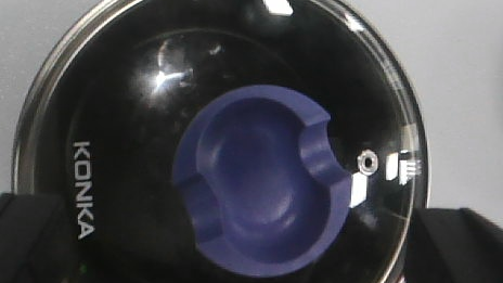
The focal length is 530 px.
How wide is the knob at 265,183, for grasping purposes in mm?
53
